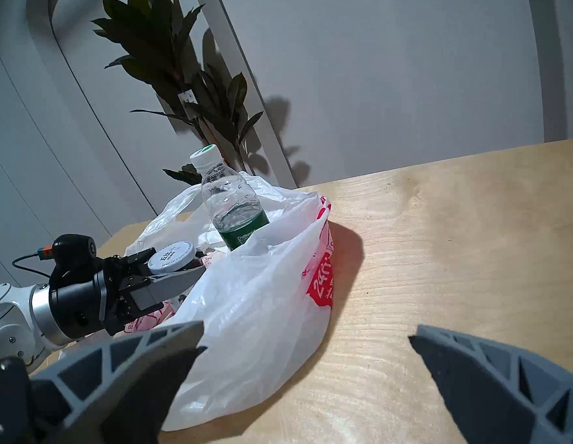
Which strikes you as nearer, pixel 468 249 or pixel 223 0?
pixel 468 249

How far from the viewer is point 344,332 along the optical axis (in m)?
0.299

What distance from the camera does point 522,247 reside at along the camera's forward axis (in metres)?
0.290

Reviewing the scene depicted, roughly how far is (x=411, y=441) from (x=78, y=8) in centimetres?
265.3

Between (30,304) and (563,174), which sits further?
(563,174)

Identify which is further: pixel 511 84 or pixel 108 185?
pixel 108 185

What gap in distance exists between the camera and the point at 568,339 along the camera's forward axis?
196 millimetres

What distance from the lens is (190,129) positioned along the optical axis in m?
1.809

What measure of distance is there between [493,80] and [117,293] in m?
1.444

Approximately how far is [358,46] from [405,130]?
0.466m

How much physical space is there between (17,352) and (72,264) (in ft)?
0.408

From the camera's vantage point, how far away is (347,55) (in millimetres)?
1481

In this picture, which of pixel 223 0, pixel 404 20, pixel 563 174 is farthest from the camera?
pixel 223 0

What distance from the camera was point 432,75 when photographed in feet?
4.079

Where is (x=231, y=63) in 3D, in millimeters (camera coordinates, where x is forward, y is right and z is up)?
(1567, -275, 788)

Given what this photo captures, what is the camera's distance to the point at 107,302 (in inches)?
12.51

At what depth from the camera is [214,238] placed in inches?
21.76

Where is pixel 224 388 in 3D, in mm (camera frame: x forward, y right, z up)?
(257, -53, -140)

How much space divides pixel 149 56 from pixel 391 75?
1.089m

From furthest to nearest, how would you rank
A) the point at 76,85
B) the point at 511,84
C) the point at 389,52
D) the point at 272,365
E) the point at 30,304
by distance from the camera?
1. the point at 76,85
2. the point at 389,52
3. the point at 511,84
4. the point at 30,304
5. the point at 272,365

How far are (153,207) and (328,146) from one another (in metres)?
1.588

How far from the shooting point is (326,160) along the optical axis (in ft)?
6.000

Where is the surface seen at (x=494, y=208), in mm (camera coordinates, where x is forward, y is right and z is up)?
(356, 251, 18)
